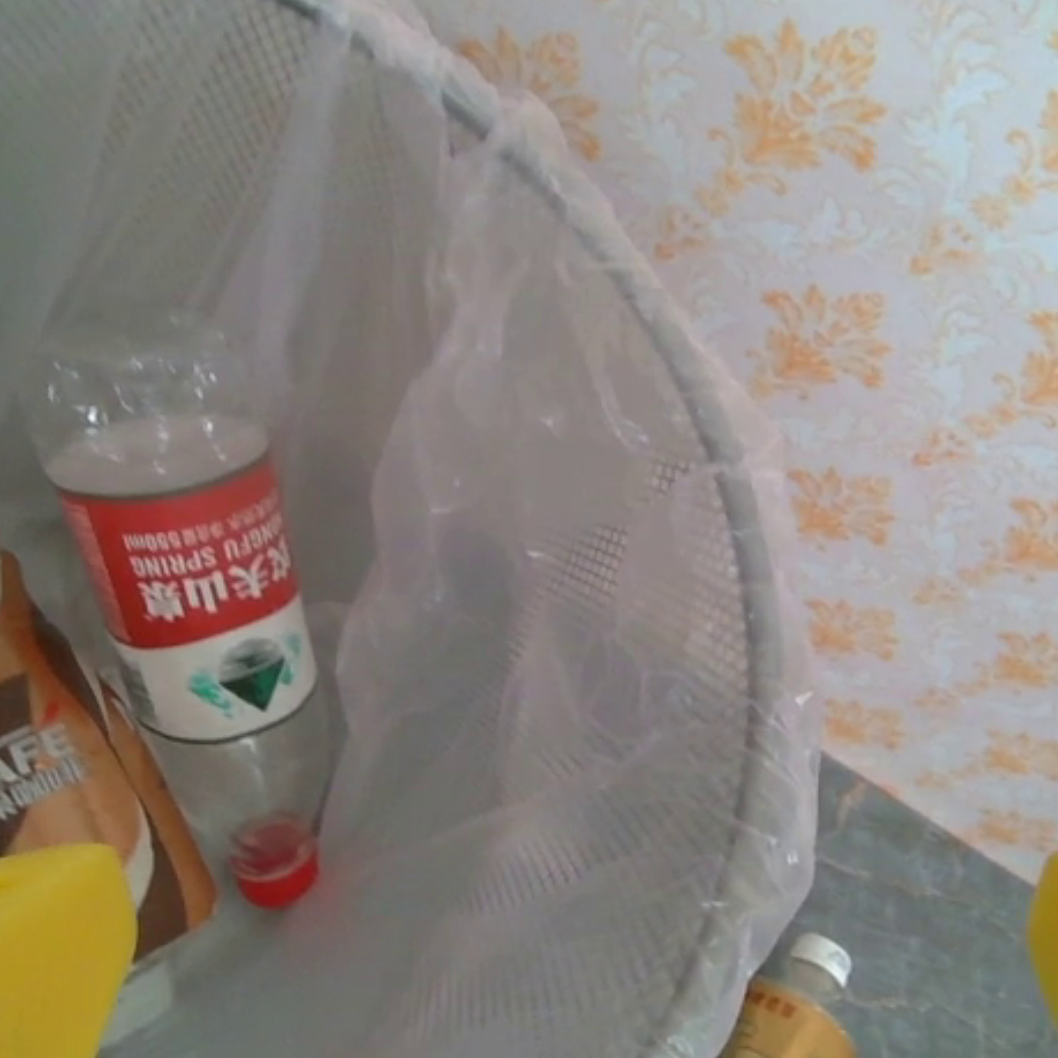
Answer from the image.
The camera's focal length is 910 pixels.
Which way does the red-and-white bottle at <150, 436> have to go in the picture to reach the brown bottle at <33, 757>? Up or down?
Down
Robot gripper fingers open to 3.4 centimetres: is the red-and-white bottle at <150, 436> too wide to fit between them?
Yep
